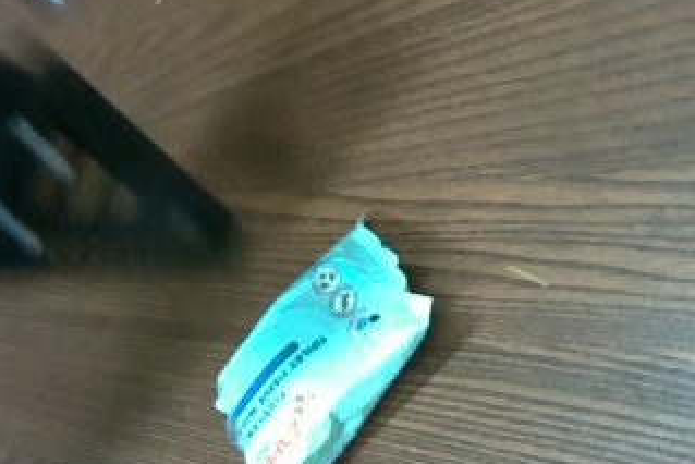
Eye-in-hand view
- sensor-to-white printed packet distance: 11 inches
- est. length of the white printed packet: 4 inches
